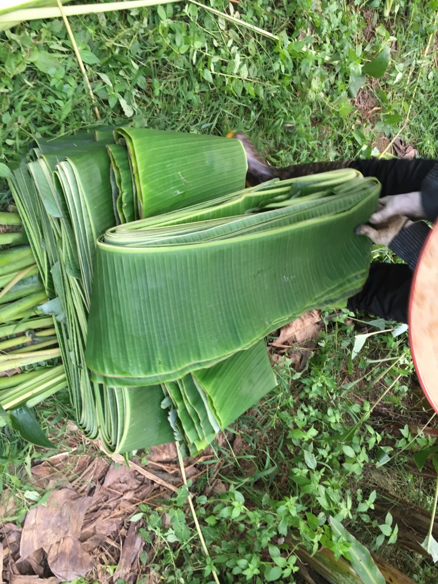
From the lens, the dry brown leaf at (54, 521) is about 112.5 cm away.
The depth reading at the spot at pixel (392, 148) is 159.9 cm.
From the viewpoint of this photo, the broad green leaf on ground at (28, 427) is 99.4 cm away.
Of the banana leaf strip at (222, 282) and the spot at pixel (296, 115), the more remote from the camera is the spot at pixel (296, 115).
